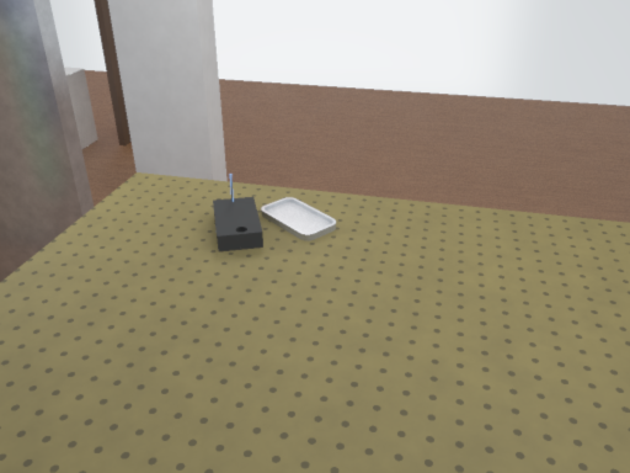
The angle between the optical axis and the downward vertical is 60 deg.
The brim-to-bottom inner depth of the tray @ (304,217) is 0.9cm.
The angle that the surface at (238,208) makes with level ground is 0 deg.
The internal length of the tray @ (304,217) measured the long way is 14.9cm.
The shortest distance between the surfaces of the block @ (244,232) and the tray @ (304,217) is 1.3cm.
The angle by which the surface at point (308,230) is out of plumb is 85 deg.
